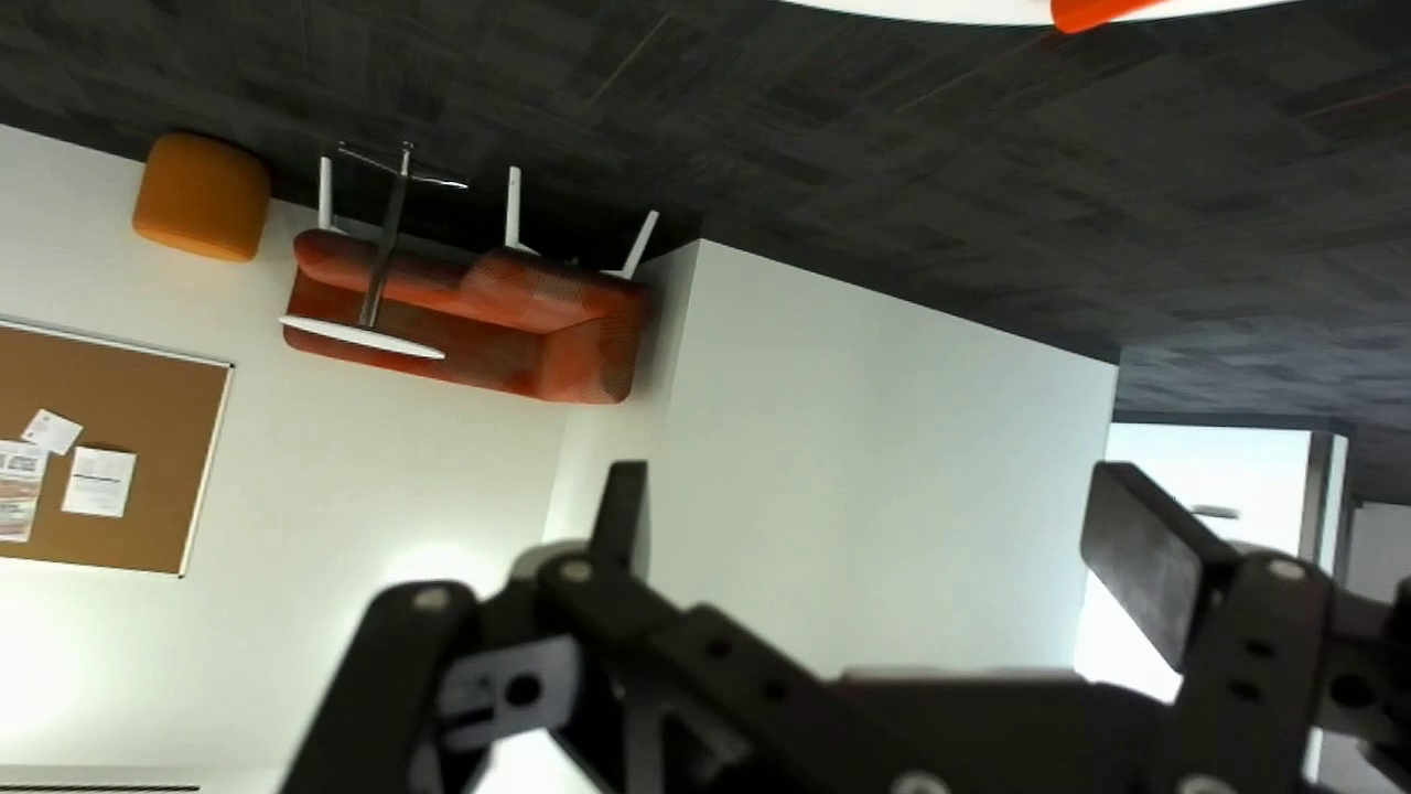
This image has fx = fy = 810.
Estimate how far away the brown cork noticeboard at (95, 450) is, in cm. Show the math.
Actual size ≈ 139.5 cm
Edge pixels: (74, 564), (117, 341)
Size in pixels = √((117 - 74)² + (564 - 341)²) = 227 px
Depth = focal length × actual size / size in pixels = 810 × 139.5 / 227 = 497.8 cm
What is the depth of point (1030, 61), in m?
2.06
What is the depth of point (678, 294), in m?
4.59
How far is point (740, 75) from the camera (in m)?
2.45
